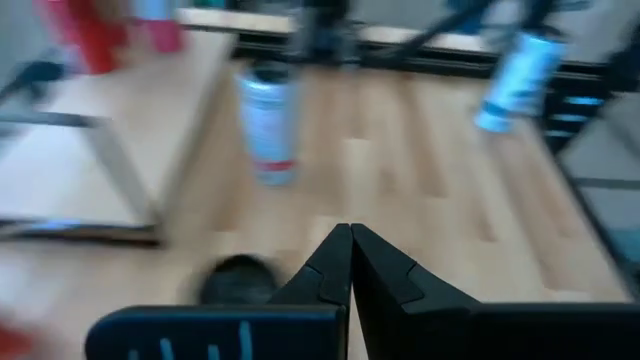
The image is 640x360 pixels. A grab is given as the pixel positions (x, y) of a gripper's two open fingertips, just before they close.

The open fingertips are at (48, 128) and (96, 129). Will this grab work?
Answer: No

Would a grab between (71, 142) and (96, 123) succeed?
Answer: Yes

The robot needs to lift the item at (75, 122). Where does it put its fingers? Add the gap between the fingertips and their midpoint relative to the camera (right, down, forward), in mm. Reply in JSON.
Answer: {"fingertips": [[73, 152], [100, 117]], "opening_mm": 62, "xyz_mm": [-274, -58, 375]}

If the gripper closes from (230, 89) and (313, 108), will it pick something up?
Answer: Yes

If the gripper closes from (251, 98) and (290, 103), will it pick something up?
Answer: No

